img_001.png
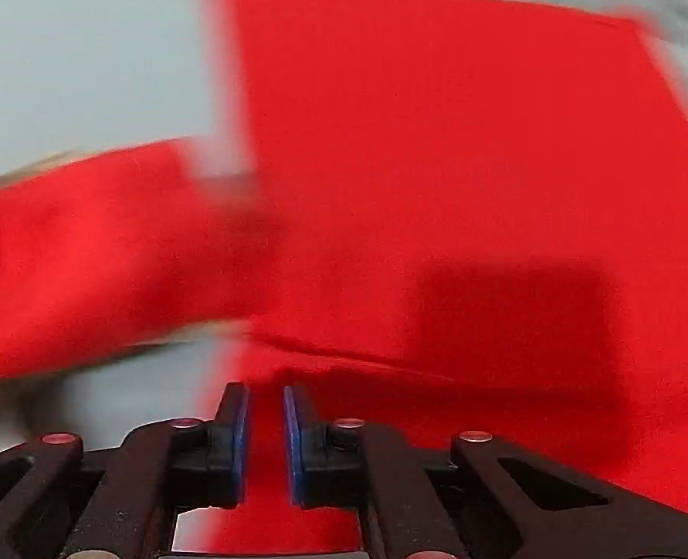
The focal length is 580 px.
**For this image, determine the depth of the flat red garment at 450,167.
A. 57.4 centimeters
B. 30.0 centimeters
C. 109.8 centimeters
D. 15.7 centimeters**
B

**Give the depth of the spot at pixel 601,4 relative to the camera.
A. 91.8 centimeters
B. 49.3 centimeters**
B

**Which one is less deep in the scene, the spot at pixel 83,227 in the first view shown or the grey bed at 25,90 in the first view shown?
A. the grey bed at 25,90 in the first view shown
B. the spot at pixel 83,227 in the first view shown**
B

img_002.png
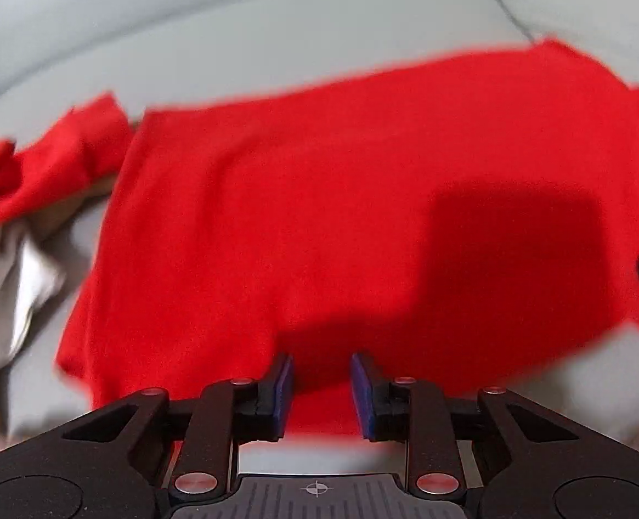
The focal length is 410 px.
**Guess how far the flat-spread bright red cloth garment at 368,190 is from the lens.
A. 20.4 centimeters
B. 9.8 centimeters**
A

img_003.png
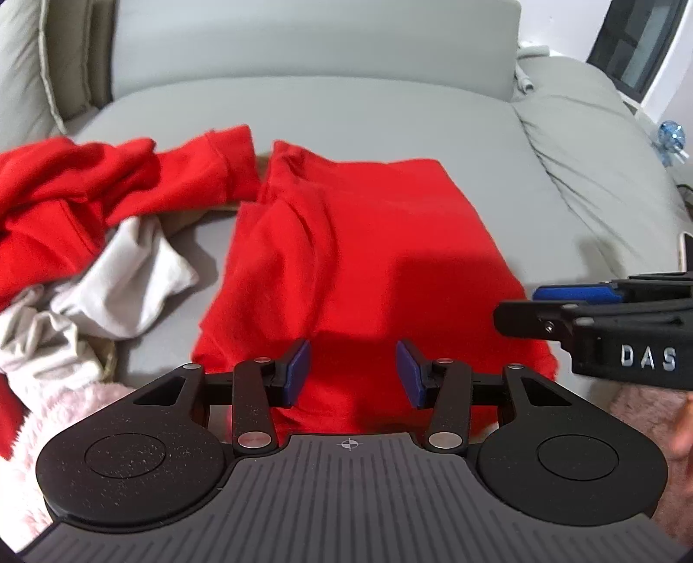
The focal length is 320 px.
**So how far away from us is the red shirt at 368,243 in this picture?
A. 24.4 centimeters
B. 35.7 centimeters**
A

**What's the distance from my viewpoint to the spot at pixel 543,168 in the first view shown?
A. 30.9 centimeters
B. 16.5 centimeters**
A

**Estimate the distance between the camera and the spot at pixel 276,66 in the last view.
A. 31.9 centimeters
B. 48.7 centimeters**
B

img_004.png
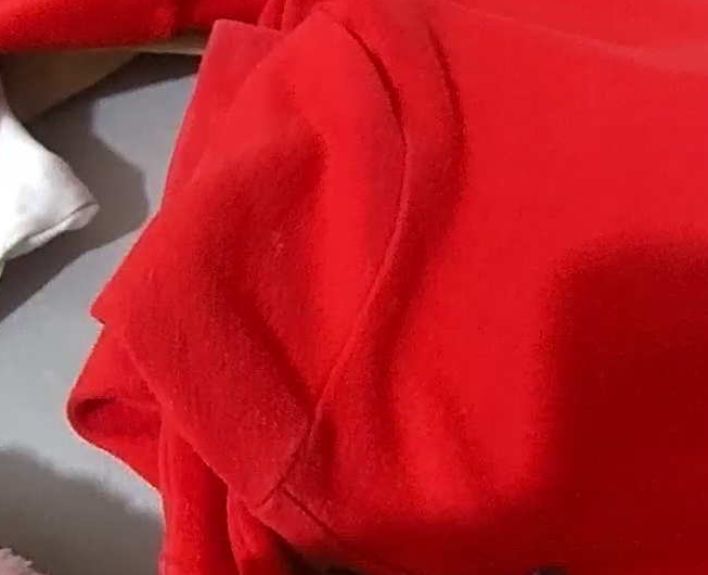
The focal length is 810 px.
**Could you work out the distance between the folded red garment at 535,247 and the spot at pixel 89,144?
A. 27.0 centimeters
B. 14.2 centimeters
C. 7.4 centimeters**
B

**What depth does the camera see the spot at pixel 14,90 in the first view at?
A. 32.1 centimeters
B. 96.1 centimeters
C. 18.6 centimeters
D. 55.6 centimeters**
A

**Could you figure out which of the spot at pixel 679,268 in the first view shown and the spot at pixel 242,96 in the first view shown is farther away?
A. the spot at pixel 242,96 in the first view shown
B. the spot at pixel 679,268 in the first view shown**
A

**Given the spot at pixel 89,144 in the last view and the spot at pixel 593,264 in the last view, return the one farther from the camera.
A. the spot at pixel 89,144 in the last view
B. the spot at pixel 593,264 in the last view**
A

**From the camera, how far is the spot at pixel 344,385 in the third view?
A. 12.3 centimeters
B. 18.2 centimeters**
B

